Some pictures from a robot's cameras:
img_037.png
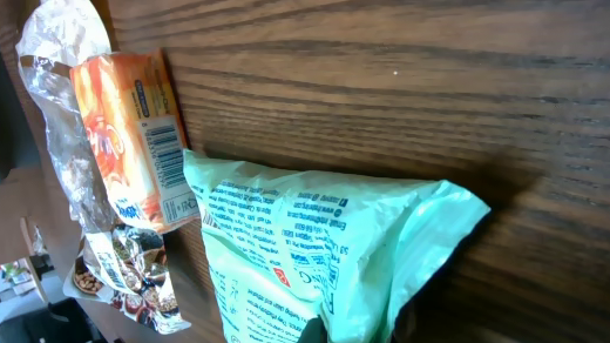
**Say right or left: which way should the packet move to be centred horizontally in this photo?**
right

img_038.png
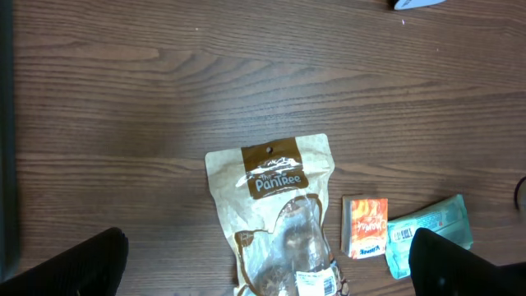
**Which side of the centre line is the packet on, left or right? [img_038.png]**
right

